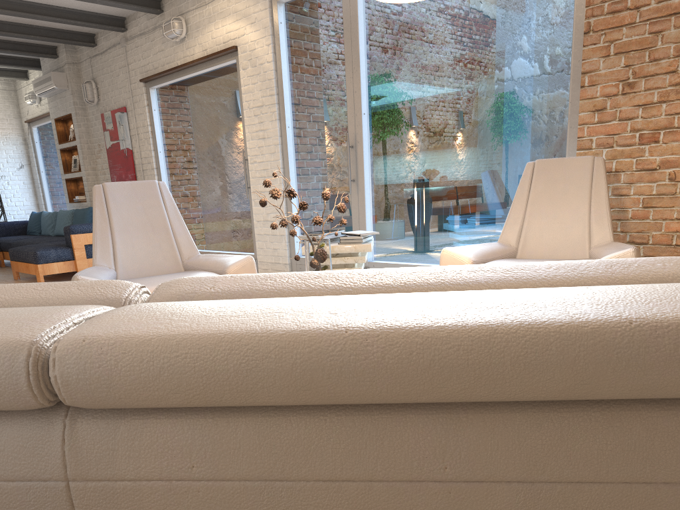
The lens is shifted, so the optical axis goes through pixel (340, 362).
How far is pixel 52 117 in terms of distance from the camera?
894 centimetres

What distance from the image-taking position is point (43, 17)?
21.3 ft

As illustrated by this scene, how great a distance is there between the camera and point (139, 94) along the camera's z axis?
732 centimetres

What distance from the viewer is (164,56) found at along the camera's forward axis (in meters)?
6.74

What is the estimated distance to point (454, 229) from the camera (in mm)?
4649

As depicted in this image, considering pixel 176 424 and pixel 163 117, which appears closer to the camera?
pixel 176 424

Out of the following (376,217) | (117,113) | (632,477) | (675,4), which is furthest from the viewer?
(117,113)

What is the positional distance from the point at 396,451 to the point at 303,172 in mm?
5451

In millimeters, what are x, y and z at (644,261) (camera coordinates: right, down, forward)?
(446, -149, 848)

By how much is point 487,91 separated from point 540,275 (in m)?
3.89

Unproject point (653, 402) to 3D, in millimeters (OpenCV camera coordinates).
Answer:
(347, 43, 641)

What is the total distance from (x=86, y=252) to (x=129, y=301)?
6715 millimetres

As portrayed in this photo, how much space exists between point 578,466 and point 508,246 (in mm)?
3151

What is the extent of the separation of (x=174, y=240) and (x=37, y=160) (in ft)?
27.4

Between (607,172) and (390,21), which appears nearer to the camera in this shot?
(607,172)

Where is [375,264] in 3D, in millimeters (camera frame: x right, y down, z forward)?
(322, -892, 5251)

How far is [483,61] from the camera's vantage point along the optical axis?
415 cm

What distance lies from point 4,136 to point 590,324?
39.5 ft

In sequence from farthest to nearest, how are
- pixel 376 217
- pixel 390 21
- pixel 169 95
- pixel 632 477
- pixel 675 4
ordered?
pixel 169 95 > pixel 376 217 > pixel 390 21 > pixel 675 4 > pixel 632 477

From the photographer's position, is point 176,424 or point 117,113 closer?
point 176,424

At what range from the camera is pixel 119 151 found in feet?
26.2

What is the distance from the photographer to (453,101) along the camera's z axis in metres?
4.39

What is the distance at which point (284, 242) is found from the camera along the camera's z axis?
19.8ft
